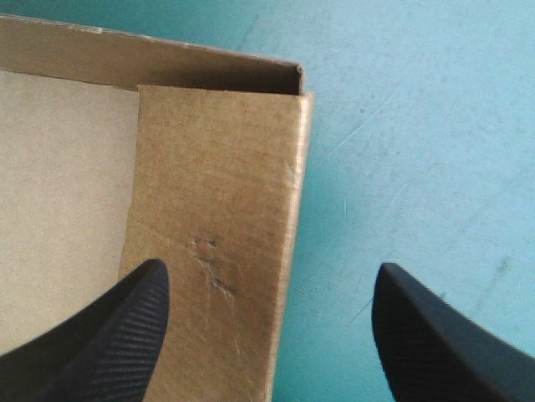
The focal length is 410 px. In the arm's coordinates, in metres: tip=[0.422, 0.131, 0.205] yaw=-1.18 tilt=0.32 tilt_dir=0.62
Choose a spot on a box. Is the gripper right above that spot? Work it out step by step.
Box: pixel (99, 175)
Spot straight below the gripper: (283, 227)
Offset right in the image ~ -0.109 m
Offset up in the image ~ 0.027 m
Image right, in the arm's axes = (cos(yaw), sin(yaw)) = (cos(-1.18), sin(-1.18)) = (0.381, -0.925)
Image up, in the arm's axes = (-sin(yaw), cos(yaw)) = (0.925, 0.381)
Move = offset right * image right + offset up * image up = -0.109 * (0.381, -0.925) + 0.027 * (0.925, 0.381) = (-0.017, 0.111) m
Target = tip + move = (0.422, 0.131) + (-0.017, 0.111) = (0.405, 0.242) m
Distance to move = sqrt((-0.017)**2 + 0.111**2) = 0.112 m
Lined up (within 0.02 m)? 0.112 >= 0.02, so no
